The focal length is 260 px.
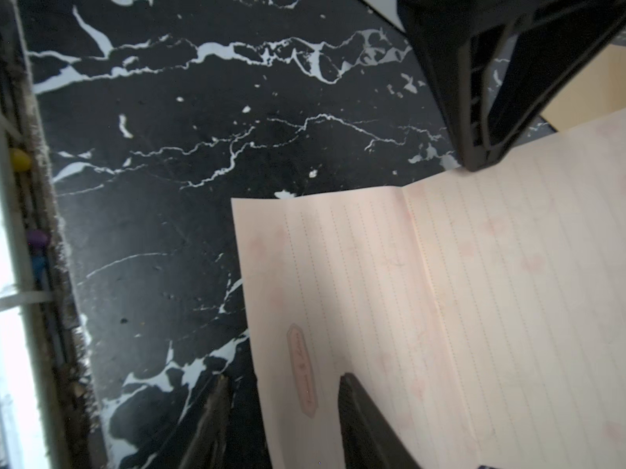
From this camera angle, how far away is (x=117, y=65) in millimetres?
101

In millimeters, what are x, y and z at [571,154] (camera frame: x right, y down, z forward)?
(111, -33, 129)

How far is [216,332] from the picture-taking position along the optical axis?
9.8cm

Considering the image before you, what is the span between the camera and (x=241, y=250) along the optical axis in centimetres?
10.9

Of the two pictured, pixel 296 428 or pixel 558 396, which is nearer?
pixel 296 428

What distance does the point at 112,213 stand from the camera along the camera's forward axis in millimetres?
89

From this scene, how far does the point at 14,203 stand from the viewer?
79 mm

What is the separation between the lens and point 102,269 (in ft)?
0.277

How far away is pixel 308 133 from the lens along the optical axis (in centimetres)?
13.8

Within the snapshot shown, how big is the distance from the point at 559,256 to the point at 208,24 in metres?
0.192

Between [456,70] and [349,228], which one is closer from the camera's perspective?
[456,70]

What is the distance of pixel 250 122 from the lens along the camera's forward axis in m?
0.124

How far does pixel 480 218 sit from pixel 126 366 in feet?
0.551

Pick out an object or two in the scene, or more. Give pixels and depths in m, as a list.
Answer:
- paper (489, 304): 0.142 m

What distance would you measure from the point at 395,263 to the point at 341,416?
7.7 centimetres

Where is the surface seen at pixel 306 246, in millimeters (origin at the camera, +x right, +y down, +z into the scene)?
(-4, 5, 124)

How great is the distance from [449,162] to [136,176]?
0.602 ft

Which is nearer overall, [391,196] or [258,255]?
[258,255]
